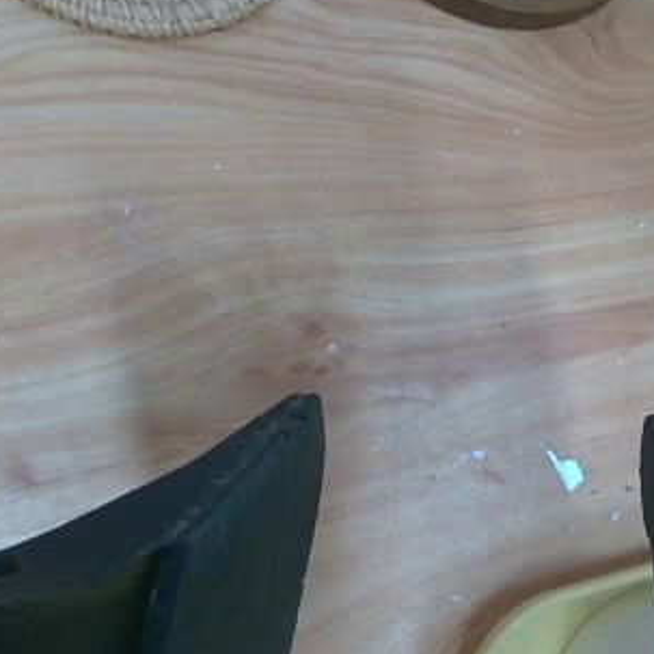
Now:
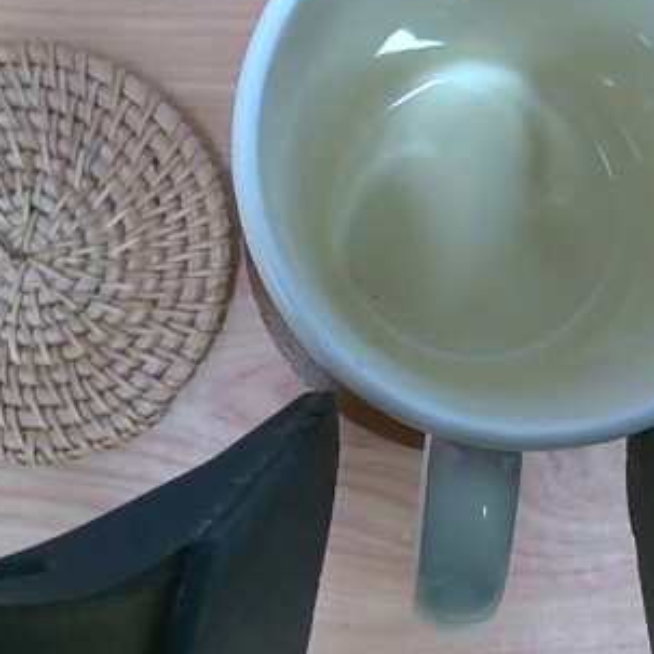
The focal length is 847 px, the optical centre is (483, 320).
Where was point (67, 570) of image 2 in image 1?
on the gripper
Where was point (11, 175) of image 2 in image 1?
out of view
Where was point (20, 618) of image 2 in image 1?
on the gripper
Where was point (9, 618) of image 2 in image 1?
on the gripper
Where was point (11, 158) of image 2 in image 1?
out of view
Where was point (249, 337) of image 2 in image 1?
out of view
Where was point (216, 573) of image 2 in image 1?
on the gripper
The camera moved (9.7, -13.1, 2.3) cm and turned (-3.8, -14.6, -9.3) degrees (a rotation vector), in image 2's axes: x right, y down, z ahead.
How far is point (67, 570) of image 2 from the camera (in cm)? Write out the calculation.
Match in image 1: it moves with the camera, so can't triangulate
Depth by eye ≈ 7.3 cm
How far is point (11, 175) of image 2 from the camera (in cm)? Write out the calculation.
Match in image 1: out of view, so can't triangulate
Depth by eye ≈ 19.8 cm
